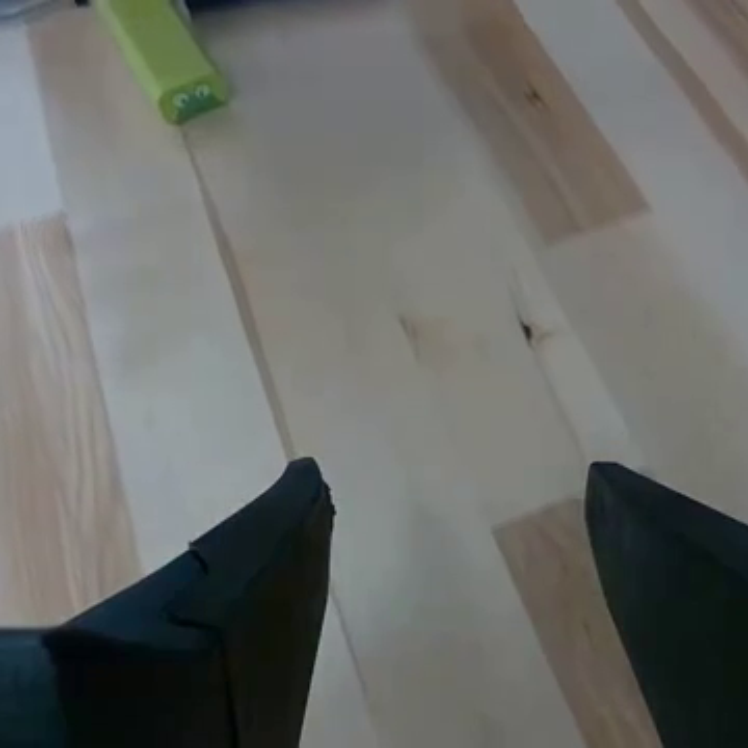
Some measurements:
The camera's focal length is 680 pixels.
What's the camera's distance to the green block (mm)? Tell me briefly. Estimated at 225 millimetres.
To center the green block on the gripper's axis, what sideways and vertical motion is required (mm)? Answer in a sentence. Shift it 84 millimetres to the left and 74 millimetres up.
